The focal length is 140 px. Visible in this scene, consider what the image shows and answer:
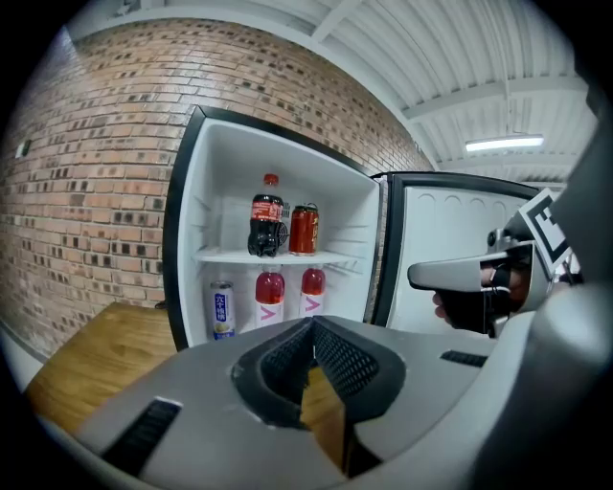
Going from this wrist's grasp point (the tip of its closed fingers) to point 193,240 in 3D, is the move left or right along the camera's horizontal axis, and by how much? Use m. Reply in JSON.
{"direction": "left", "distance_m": 0.184}

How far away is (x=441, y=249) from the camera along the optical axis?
0.242m

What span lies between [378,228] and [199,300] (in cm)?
41.5

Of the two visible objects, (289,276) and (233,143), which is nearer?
(233,143)

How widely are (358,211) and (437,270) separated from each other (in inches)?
11.14

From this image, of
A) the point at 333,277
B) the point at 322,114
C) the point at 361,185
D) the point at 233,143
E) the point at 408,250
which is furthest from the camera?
the point at 322,114

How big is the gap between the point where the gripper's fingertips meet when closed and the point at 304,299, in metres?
0.268

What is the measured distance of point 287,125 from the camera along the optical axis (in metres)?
0.596

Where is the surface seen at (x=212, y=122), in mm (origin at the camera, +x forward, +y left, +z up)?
(145, 135, 171)

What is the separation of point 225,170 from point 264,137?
0.562 feet

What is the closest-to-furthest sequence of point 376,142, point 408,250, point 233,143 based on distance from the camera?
point 233,143
point 408,250
point 376,142

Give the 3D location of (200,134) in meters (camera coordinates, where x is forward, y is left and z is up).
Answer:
(0.140, 0.146, 0.149)

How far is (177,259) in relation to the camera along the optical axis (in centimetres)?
14.6

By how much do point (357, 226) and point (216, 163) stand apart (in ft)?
1.201

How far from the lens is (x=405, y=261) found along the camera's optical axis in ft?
0.914

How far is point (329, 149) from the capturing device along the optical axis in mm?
247

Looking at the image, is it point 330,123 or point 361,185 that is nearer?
point 361,185

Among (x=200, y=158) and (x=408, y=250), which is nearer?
(x=200, y=158)

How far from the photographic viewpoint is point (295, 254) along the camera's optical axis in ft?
1.065

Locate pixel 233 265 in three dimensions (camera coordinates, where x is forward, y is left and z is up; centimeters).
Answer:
(36.7, 20.5, -6.0)

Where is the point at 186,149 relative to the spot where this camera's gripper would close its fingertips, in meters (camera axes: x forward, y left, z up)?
(0.025, 0.167, 0.176)

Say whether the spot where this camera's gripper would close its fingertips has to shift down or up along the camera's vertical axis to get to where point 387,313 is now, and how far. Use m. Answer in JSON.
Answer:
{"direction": "down", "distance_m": 0.108}

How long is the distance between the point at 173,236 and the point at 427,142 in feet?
10.026

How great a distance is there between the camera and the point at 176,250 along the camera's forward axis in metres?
0.144

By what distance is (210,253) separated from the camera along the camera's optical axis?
22.4 cm

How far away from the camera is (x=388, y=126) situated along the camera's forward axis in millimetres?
1066

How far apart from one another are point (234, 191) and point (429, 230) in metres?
0.479
